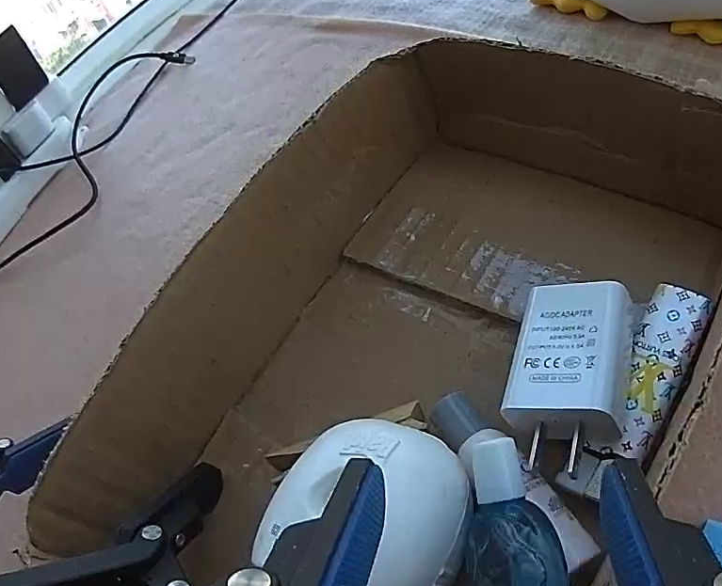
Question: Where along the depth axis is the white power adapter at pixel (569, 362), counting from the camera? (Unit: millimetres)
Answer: 163

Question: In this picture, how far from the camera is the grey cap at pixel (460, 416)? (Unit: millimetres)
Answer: 181

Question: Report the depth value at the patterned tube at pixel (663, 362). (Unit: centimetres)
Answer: 16.7

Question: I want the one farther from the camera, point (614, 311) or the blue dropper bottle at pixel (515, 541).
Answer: point (614, 311)

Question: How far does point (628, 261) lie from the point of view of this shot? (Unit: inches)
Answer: 8.2

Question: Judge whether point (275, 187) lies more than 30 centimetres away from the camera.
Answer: no

